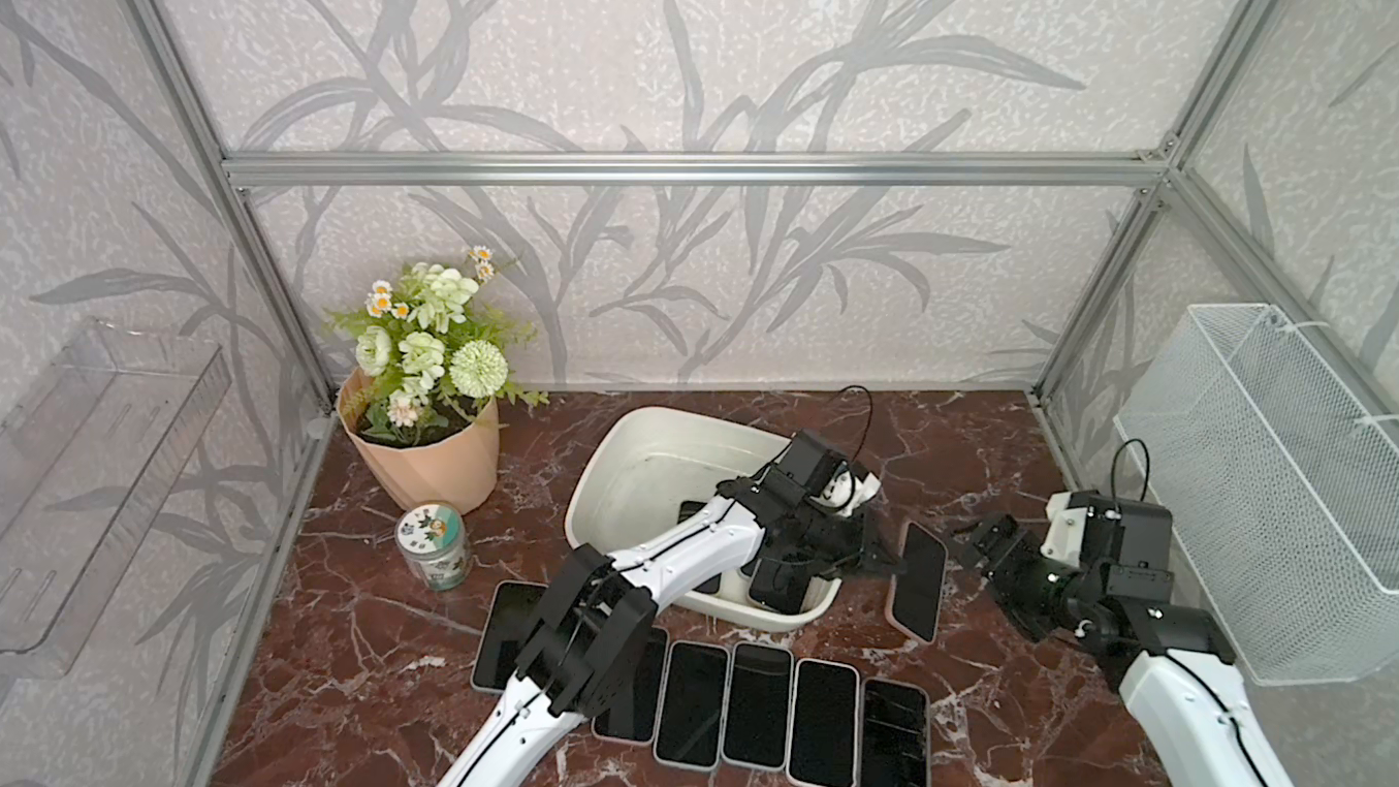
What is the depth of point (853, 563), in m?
0.878
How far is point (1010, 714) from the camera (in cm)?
89.8
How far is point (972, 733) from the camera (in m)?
0.878
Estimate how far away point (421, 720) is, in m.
0.889
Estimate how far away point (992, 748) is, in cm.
87.2
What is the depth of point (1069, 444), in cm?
121.9
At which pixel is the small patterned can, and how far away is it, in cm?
(433, 539), 94.9 cm
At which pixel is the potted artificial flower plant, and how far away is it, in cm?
(420, 409), 95.1 cm
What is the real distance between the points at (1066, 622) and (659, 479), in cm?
58.3
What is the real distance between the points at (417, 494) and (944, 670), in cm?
70.0
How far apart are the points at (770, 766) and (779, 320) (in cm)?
65.3
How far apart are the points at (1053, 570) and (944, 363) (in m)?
0.615
